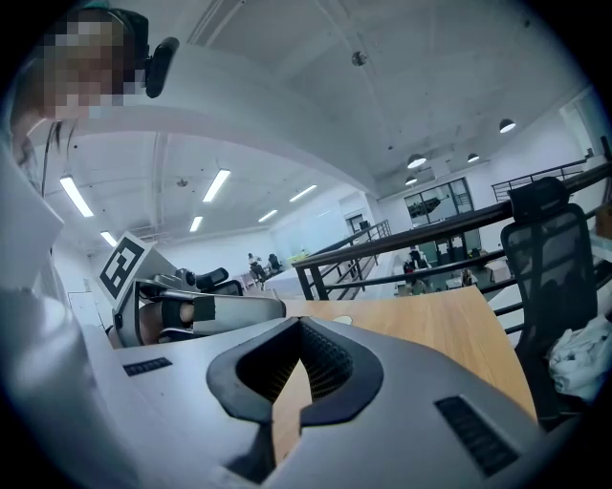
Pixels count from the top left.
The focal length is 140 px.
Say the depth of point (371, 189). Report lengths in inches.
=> Maybe 165.8 inches.
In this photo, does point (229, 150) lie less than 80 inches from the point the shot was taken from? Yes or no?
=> no
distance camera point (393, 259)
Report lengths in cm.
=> 338.7 centimetres from the camera.
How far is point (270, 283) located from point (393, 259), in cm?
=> The distance is about 310.0 centimetres.
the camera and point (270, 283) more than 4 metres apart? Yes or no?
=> no
